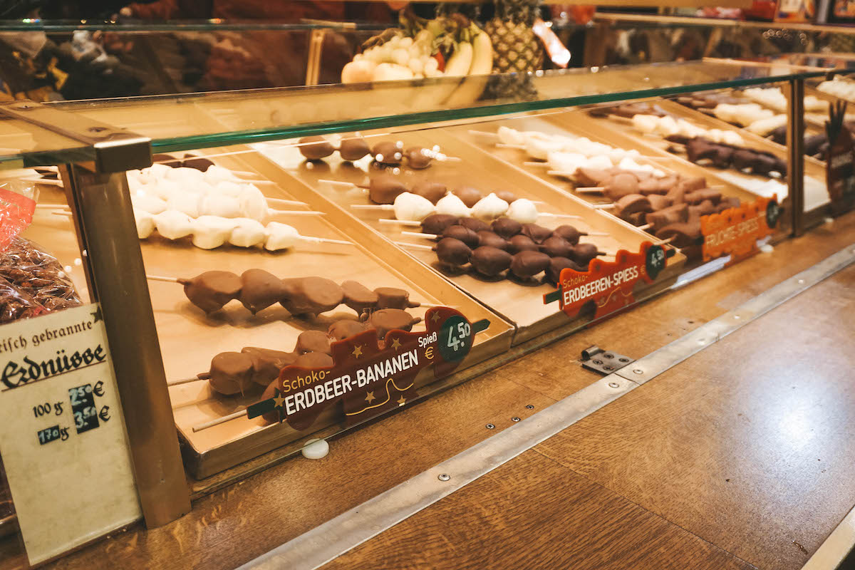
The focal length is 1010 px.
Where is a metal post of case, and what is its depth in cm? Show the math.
Position in the image: (131, 337)
Endpoints: (90, 170), (172, 519)
Size in the image = √((172 − 90)² + (519 − 170)²) = 359 px
Real size ≈ 28.1 cm
Depth = focal length × real size ÷ size in the image = 1010 × 28.1 ÷ 359 = 79.1 cm
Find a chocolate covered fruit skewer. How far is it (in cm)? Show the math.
Position in the image: (285, 292)
Endpoints: (149, 277), (426, 305)
Size in the image = √((426 − 149)² + (305 − 277)²) = 278 px
Real size ≈ 27.2 cm
Depth = focal length × real size ÷ size in the image = 1010 × 27.2 ÷ 278 = 98.8 cm
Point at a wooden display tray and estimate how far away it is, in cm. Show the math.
Position in the image: (486, 179)
Endpoints: (273, 149), (660, 288)
Size in the image = √((660 − 273)² + (288 − 149)²) = 411 px
Real size ≈ 50.1 cm
Depth = focal length × real size ÷ size in the image = 1010 × 50.1 ÷ 411 = 123.1 cm
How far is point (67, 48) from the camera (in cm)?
143.1
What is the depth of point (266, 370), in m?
0.904
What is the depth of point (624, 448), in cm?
96.2
